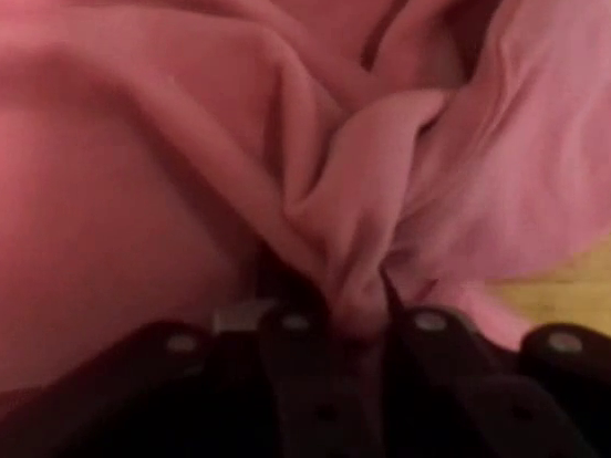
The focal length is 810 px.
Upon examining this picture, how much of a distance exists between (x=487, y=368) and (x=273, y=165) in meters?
0.07

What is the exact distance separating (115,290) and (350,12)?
0.09m

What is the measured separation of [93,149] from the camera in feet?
0.56

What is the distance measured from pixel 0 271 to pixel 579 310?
176 millimetres

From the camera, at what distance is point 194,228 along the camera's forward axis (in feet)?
0.59

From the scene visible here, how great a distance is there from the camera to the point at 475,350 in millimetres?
127

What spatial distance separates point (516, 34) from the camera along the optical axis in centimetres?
17.2

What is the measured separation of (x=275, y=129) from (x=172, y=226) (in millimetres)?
31

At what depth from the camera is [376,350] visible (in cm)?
14.4

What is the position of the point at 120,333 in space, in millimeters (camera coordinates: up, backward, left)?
(-23, -177, 41)

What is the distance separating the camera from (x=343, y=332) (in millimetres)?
147

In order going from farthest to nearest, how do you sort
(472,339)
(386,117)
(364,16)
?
1. (364,16)
2. (386,117)
3. (472,339)

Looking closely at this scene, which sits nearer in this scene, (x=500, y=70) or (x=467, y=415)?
(x=467, y=415)

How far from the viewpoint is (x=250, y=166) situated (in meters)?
0.16

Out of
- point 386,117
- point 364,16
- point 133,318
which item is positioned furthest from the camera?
point 364,16

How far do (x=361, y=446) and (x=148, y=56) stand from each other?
0.10 metres

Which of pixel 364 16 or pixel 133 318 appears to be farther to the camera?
pixel 364 16

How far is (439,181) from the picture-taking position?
16.7cm

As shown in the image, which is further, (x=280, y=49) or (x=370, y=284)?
(x=280, y=49)

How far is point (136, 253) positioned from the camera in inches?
6.93

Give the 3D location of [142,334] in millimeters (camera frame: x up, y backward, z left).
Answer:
(-16, -120, 24)

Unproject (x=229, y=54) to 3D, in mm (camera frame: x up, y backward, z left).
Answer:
(37, -172, 16)

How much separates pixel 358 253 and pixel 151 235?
0.171 feet
